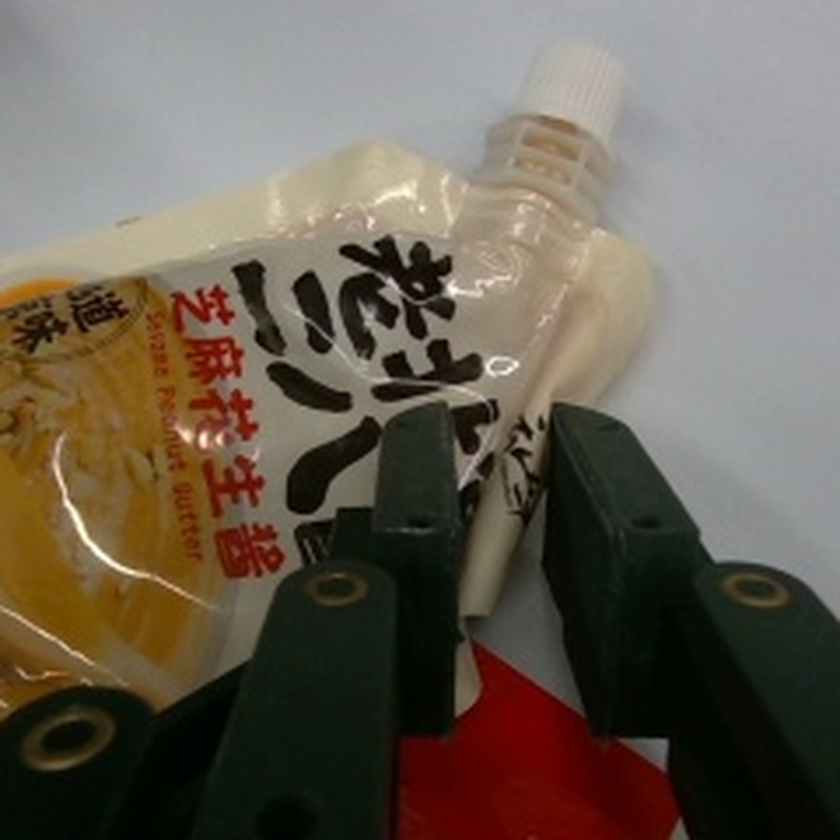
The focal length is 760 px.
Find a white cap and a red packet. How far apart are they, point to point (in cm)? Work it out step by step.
White cap: at (568, 82), depth ≈ 12.5 cm
Red packet: at (516, 750), depth ≈ 8.7 cm
Offset in the image plane ≈ 9.4 cm
Depth offset = 12.5 − 8.7 = 3.8 cm
Total distance = √(offset in the image plane² + depth offset²) = √(9.4² + 3.8²) = 10.1 cm
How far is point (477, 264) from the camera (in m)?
0.104
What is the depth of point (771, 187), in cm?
13.6
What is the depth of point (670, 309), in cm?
12.7
